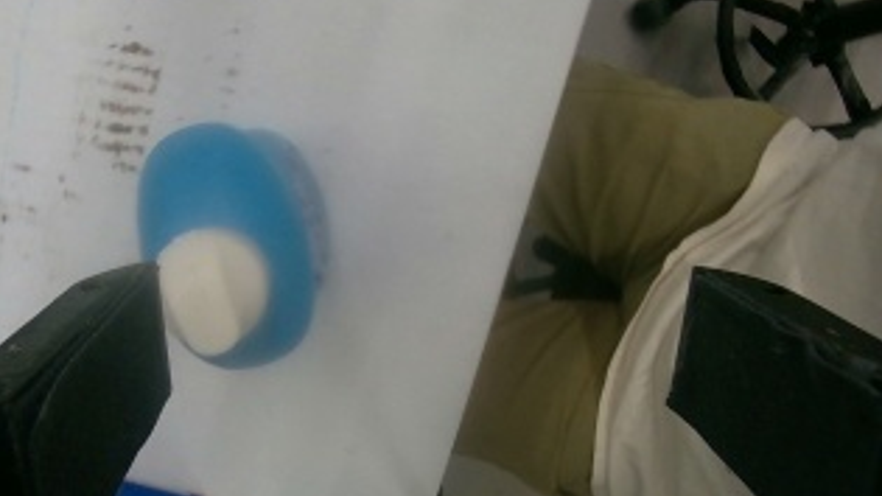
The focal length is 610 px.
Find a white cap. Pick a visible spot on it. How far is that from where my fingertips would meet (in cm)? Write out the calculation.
Where the fingertips would meet: at (410, 290), depth ~ 11.4 cm
White cap: at (211, 264), depth ~ 16.4 cm
Forward = object depth - fingertip depth = 16.4 - 11.4 = 5.0 cm
Right of the fingertips ~ -4.9 cm
Down from the fingertips ~ -0.4 cm
Straight-line distance = sqrt(forward**2 + right**2 + down**2) = sqrt(5.0**2 + (-4.9)**2 + (-0.4)**2) = 7.0 cm
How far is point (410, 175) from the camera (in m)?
0.355
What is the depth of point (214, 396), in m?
0.373
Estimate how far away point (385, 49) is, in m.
0.344
